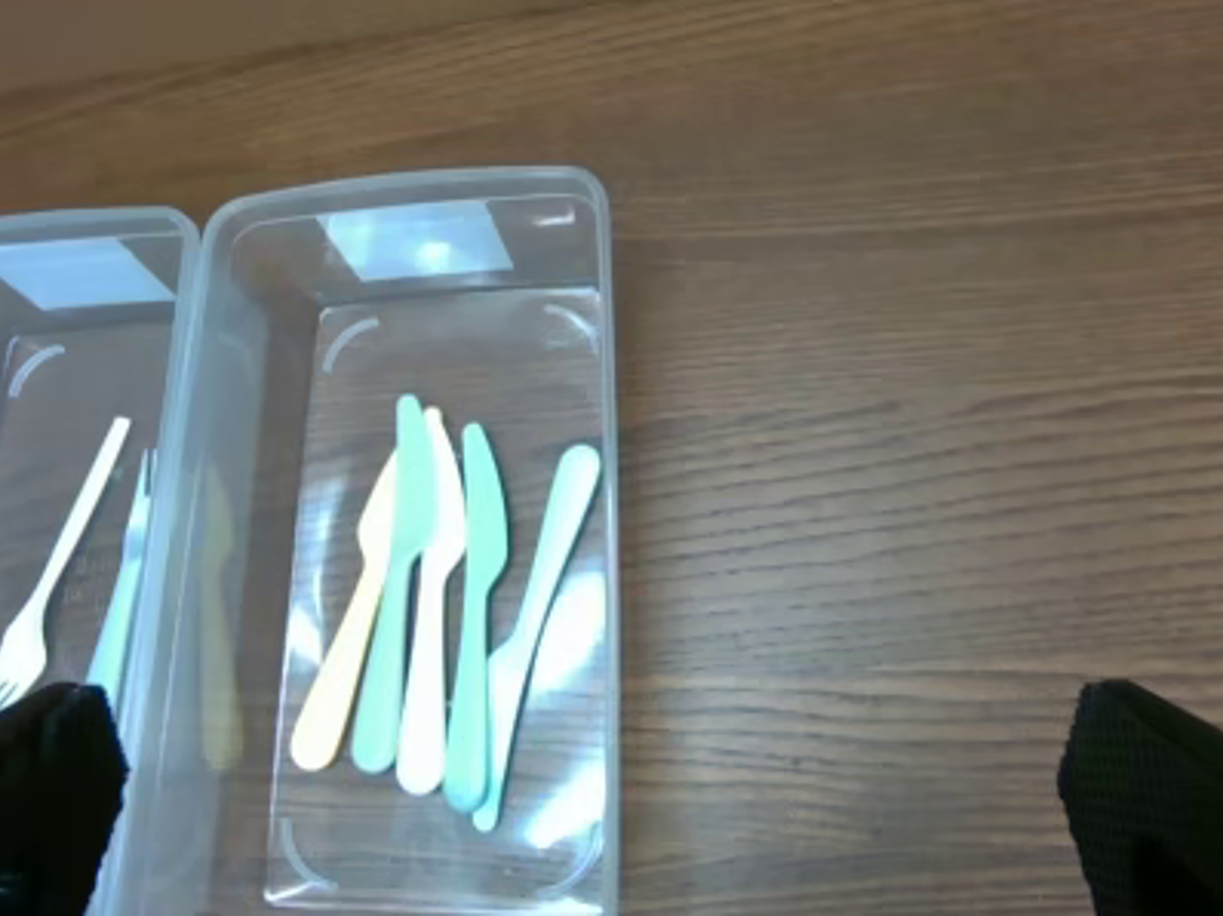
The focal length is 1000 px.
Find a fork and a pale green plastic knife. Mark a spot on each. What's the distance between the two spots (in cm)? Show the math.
Fork: at (16, 668), depth ≈ 49.4 cm
Pale green plastic knife: at (379, 711), depth ≈ 45.1 cm
Offset across the image ≈ 19.0 cm
Depth offset = 49.4 − 45.1 = 4.3 cm
Total distance = √(offset across the image² + depth offset²) = √(19.0² + 4.3²) = 19.5 cm
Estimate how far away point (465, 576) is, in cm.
46.8
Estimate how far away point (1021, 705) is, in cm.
41.6
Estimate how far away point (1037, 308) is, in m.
0.477
